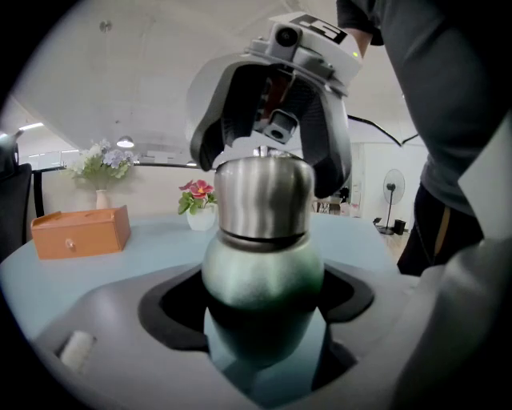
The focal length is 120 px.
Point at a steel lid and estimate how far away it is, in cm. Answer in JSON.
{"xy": [263, 197], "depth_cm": 6.2}
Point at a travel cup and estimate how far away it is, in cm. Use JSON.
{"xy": [262, 269], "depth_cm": 6.4}
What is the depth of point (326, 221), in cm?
46.6
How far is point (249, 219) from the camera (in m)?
0.067
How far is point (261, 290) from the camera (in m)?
0.062
